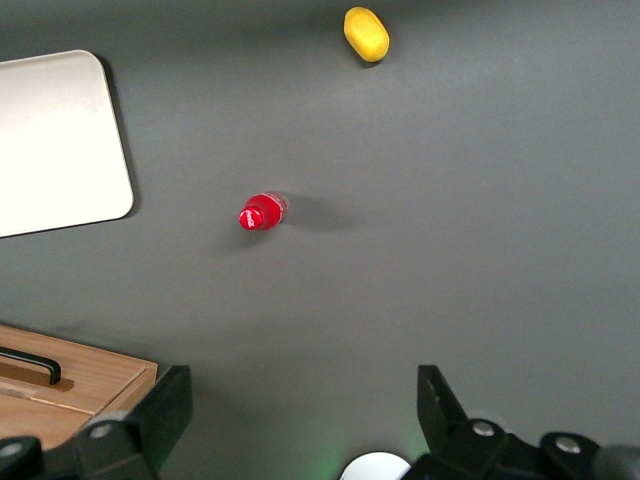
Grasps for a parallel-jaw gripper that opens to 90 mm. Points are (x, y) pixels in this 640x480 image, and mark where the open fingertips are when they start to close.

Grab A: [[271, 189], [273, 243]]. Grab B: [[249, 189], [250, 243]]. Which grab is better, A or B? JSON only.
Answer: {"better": "B", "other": "slips"}

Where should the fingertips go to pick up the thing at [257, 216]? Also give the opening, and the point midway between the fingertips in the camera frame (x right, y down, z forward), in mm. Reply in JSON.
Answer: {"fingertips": [[228, 209], [283, 218]], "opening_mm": 77, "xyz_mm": [-94, -37, 531]}

